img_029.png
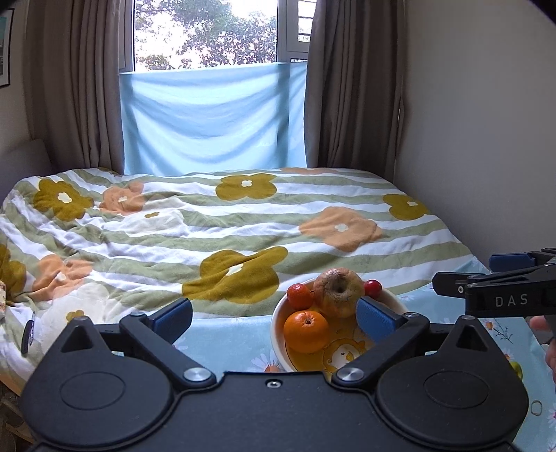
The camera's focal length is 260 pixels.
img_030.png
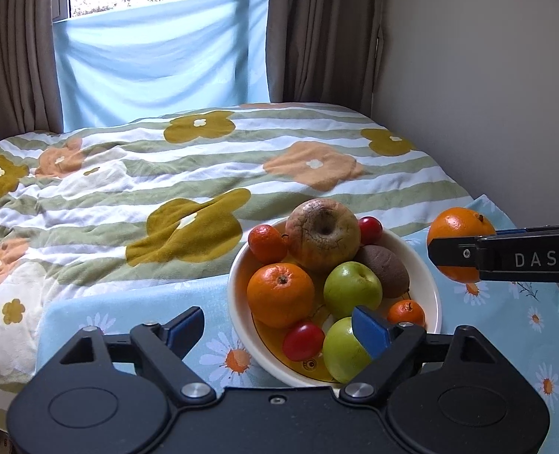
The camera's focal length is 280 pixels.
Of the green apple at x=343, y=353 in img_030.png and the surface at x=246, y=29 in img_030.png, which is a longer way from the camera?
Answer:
the surface at x=246, y=29 in img_030.png
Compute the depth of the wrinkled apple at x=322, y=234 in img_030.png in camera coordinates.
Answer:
9.7 inches
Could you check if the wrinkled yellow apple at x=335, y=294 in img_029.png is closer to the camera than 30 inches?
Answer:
yes
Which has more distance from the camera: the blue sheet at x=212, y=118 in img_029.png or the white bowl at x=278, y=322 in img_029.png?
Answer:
the blue sheet
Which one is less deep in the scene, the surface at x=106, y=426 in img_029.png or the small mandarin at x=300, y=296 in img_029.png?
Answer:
the surface at x=106, y=426 in img_029.png
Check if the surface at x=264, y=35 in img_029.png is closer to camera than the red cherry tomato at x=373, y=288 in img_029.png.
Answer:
no
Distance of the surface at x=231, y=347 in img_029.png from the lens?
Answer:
12.6 inches
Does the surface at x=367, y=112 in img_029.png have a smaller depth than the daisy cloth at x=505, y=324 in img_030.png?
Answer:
no
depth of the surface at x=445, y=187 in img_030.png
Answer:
27.8 inches
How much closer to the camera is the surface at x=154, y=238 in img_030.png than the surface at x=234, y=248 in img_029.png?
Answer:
9.4 inches
